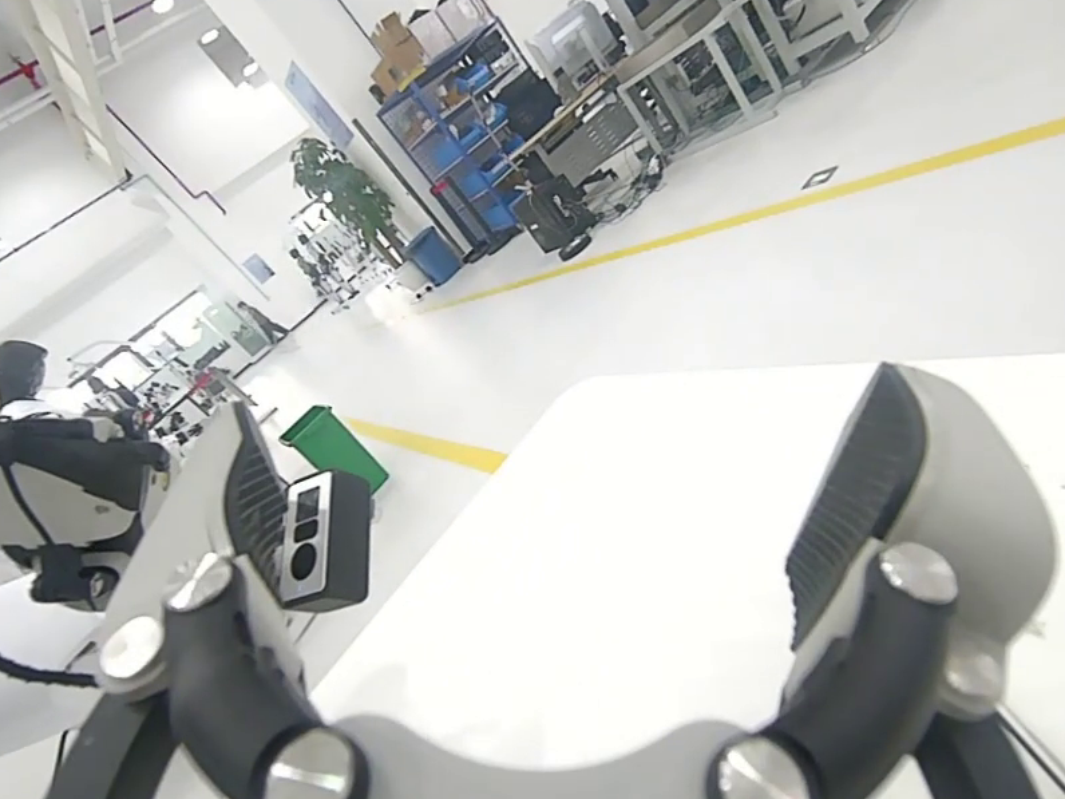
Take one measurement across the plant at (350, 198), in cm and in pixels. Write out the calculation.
Physical size: about 138.1 cm
Endpoints: (295, 146), (399, 244)
Size in pixels = sqrt((399 - 295)^2 + (244 - 146)^2) = 143 px
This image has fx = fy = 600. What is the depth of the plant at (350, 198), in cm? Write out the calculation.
Distance = focal length * physical size / size in pixels = 600 * 138.1 / 143 = 579.4 cm
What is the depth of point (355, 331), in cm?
616.0
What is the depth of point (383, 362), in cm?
503.4
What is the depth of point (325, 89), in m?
4.709
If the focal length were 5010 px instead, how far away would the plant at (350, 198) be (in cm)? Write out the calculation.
Distance = focal length * physical size / size in pixels = 5010 * 138.1 / 143 = 4838.3 cm
